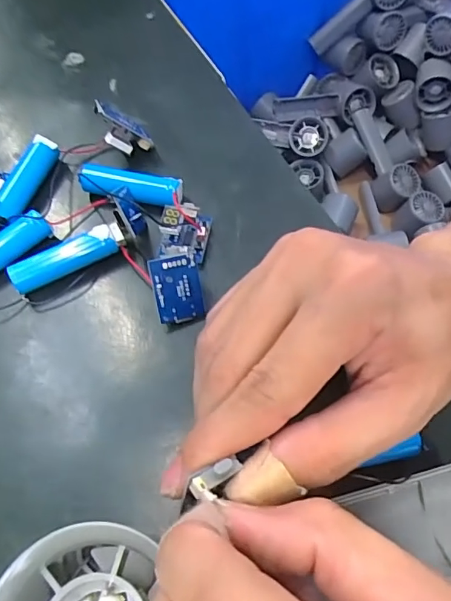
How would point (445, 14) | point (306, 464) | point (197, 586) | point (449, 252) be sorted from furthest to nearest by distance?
1. point (445, 14)
2. point (449, 252)
3. point (306, 464)
4. point (197, 586)

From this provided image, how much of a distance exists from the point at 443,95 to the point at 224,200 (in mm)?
602

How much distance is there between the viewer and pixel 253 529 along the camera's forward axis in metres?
0.119

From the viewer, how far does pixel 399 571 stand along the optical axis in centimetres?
11.0

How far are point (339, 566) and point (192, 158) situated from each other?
0.709 feet

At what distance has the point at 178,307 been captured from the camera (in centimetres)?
22.1

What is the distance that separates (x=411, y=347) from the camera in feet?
0.484

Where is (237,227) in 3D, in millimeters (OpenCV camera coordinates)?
(6, -37, 247)

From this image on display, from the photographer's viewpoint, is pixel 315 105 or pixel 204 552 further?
pixel 315 105

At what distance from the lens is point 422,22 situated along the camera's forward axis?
727mm

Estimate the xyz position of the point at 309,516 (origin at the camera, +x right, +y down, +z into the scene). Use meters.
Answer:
(0.021, 0.054, 0.119)

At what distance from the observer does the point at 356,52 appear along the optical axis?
75.9cm

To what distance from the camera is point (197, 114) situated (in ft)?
0.923

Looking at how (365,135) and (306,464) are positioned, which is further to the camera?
(365,135)

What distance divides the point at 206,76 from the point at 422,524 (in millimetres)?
259

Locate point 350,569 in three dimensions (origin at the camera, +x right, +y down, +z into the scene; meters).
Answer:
(0.029, 0.063, 0.111)

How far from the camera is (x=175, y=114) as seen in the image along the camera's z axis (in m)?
0.282

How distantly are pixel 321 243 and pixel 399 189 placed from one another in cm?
61.8

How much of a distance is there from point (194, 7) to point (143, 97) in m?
0.484

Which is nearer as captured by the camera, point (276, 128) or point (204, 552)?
point (204, 552)

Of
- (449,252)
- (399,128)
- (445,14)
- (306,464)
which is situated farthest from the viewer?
(399,128)

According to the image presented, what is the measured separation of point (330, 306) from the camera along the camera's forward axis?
0.136m

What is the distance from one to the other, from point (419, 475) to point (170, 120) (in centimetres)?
22.2
